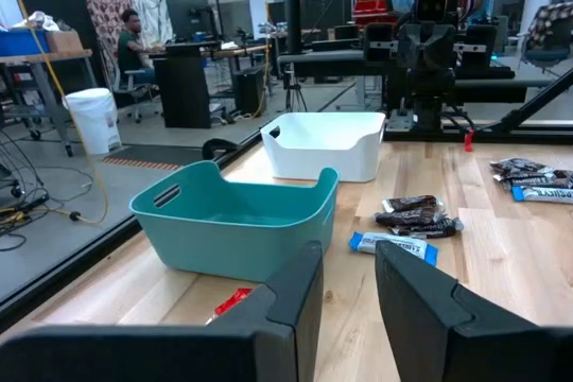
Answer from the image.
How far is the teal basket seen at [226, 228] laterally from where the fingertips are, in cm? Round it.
I'd say 9 centimetres to the left.
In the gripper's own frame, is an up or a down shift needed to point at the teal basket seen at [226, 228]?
Move down.
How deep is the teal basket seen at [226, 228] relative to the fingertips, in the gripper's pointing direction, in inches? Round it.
7 inches more.
